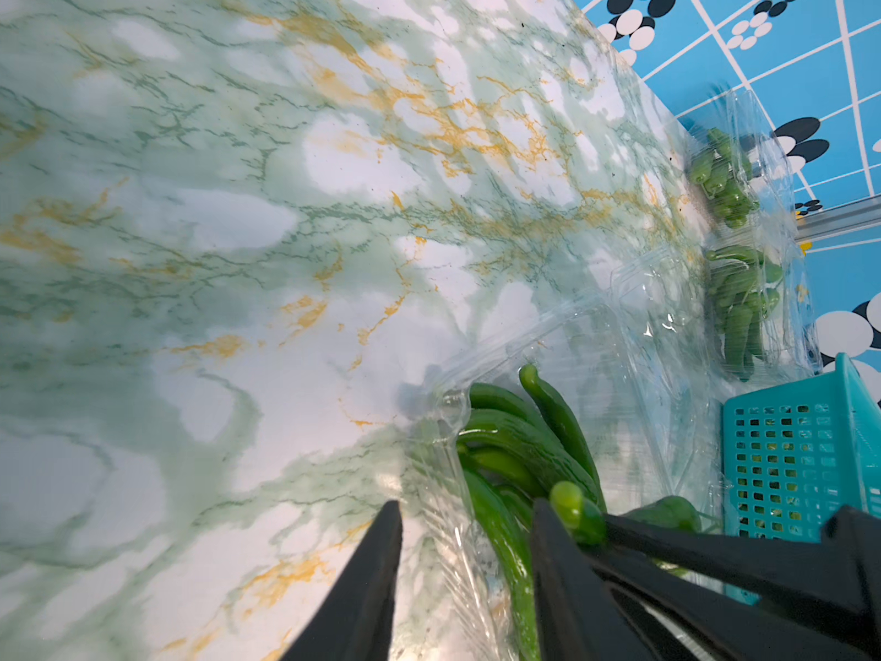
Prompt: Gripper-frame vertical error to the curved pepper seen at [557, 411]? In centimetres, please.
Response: down: 5.5 centimetres

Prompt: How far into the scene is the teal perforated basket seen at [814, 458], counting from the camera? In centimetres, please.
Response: roughly 31.9 centimetres

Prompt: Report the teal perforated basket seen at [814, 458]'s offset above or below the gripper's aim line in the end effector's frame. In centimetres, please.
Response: down: 16.4 centimetres

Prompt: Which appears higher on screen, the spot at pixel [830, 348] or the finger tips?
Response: the spot at pixel [830, 348]

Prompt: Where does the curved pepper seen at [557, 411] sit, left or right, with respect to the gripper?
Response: right

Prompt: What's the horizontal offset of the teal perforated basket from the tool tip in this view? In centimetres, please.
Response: right: 30.6 centimetres

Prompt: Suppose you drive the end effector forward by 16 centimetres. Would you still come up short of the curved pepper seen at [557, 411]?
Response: no

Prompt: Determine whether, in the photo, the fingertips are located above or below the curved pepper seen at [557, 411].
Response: below

